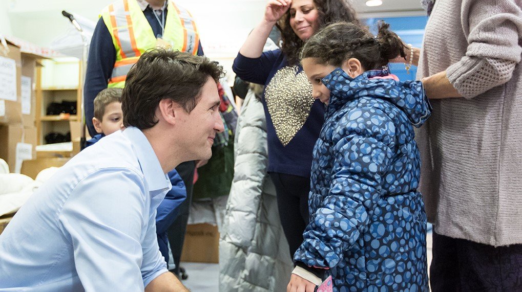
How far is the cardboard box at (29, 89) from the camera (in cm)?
273.0
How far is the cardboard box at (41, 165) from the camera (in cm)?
271.1
